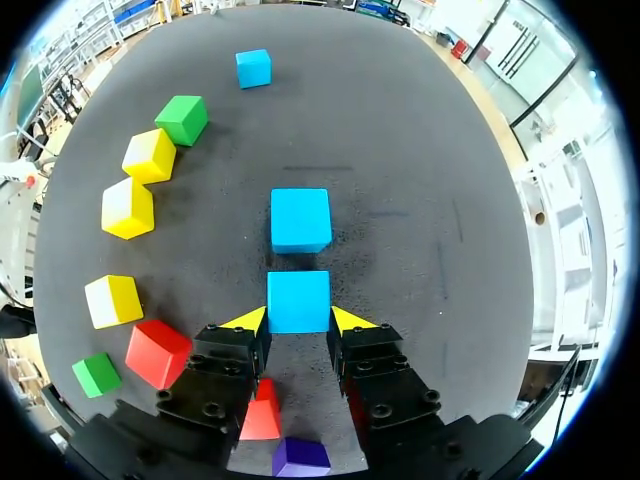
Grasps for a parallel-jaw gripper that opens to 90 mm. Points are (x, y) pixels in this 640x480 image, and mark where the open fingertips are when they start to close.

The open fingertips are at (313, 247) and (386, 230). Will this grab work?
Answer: No

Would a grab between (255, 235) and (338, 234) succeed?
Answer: Yes

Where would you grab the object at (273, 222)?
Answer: [[254, 228], [339, 228]]

